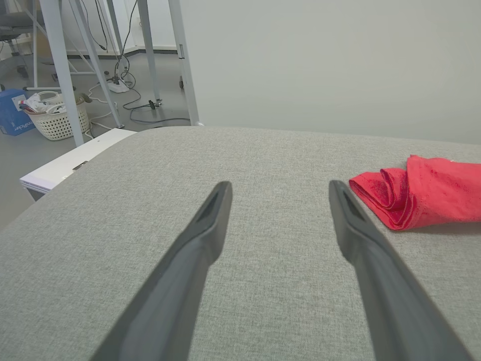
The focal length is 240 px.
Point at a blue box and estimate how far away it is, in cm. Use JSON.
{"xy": [13, 121], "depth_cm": 115.8}
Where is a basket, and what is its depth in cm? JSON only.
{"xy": [51, 122], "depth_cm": 109.5}
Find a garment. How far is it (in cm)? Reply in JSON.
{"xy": [445, 191], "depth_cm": 22.5}
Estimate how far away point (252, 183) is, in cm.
29.3
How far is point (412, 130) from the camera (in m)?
0.62
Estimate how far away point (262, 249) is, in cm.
21.8
